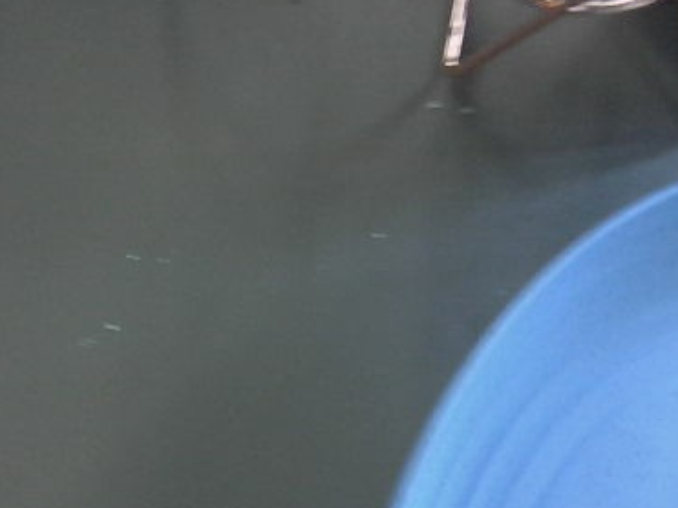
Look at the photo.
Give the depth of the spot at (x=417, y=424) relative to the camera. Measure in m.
About 0.242 metres
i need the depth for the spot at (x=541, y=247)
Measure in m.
About 0.257 metres
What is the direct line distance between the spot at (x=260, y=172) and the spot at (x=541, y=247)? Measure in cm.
About 8.7 centimetres
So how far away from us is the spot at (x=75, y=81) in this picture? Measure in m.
About 0.224 metres
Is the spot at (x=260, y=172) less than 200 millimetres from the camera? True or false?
False
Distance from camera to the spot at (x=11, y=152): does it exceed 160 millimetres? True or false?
True
